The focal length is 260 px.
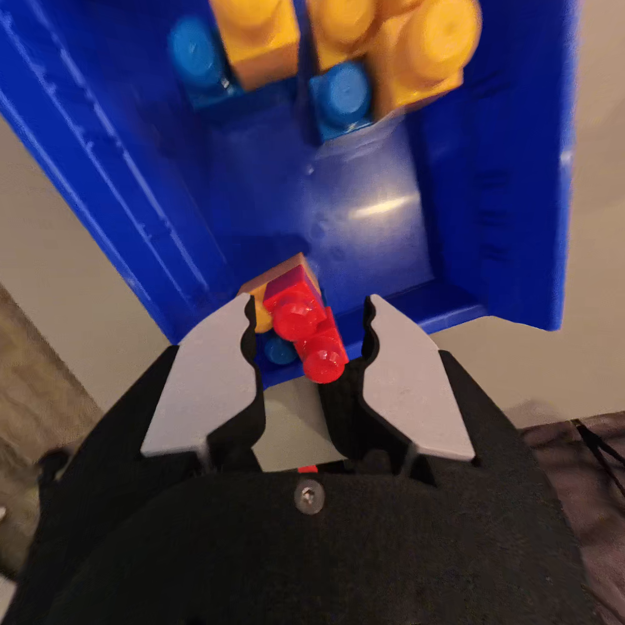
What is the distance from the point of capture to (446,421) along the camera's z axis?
0.068 m

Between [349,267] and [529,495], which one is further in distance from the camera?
[349,267]

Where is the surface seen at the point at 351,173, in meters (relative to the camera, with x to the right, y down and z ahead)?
(0.030, -0.109, 0.205)

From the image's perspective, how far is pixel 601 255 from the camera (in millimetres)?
245

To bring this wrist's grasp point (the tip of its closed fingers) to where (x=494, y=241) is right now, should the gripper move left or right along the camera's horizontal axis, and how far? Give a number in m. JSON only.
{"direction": "right", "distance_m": 0.120}

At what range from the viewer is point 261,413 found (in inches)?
2.92

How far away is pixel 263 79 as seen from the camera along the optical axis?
0.462 feet

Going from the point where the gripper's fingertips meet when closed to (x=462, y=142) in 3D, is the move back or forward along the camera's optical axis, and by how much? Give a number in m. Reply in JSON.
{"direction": "forward", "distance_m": 0.020}

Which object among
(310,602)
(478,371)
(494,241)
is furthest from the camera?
(478,371)

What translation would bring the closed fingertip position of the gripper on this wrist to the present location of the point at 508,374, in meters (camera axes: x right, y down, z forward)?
(0.228, 0.079, 0.159)

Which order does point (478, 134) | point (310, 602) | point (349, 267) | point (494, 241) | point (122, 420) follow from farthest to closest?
point (349, 267), point (494, 241), point (478, 134), point (122, 420), point (310, 602)

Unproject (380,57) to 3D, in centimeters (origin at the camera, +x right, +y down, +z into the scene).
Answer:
(3.2, -12.1, 12.4)

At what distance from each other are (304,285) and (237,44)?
0.113 m

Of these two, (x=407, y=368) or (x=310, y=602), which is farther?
(x=407, y=368)

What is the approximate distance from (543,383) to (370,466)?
369 mm

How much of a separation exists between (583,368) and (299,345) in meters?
0.350

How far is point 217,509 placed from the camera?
0.155 feet

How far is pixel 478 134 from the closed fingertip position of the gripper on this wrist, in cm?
13.6

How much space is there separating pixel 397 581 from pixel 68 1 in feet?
0.909

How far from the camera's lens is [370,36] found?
14.0 cm

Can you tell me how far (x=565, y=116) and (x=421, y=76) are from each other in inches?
2.48

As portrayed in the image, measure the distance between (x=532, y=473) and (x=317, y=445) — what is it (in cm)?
31.7

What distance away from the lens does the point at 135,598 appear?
1.49 inches

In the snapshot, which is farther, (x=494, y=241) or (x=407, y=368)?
(x=494, y=241)

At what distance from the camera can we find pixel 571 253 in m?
0.243

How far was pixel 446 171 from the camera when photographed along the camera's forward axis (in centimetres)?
18.8

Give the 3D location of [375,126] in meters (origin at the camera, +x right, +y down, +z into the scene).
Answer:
(0.046, -0.136, 0.191)
